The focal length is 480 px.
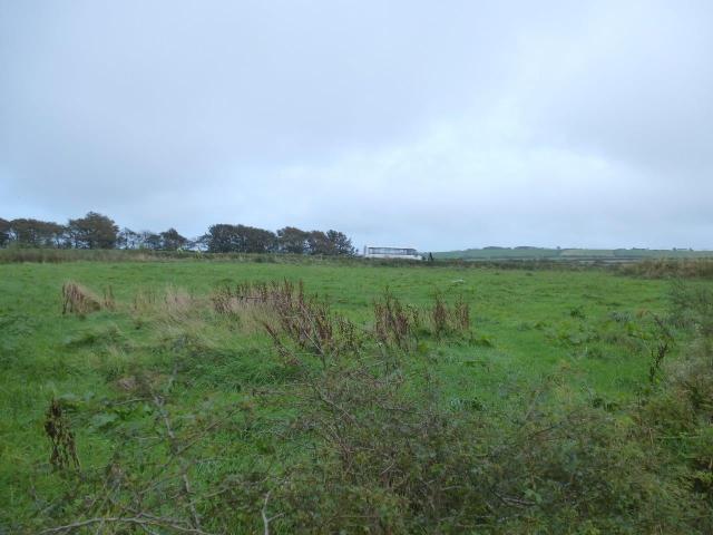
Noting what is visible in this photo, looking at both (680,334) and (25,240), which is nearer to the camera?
(680,334)

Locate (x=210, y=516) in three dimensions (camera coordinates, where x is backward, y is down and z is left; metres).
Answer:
(-2.65, 1.37, 0.81)

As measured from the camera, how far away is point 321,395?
327 cm

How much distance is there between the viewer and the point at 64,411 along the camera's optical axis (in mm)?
4789

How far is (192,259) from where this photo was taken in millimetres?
45938

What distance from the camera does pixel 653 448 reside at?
12.6 feet

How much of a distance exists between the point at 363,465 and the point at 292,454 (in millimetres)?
1084

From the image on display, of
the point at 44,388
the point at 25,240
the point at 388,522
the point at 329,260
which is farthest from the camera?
the point at 25,240

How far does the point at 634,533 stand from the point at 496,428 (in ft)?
3.04

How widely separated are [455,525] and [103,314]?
395 inches

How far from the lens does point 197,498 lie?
2.57 meters

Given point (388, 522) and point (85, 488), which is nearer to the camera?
point (388, 522)

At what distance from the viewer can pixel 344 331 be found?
654 centimetres

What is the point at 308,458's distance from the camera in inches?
130

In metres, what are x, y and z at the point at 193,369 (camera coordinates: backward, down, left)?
(-6.52, 1.38, 2.21)

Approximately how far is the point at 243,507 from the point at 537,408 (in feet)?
7.65

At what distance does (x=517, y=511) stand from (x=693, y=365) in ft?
11.8

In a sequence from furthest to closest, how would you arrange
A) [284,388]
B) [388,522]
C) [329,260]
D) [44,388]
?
[329,260] > [44,388] > [284,388] > [388,522]

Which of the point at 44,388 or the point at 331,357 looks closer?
the point at 331,357

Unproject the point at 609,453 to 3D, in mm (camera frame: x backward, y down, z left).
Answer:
(-3014, 1162, -1588)

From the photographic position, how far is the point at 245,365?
21.6 ft

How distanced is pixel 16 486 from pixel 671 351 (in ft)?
30.2

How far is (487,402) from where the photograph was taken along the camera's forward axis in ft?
17.8
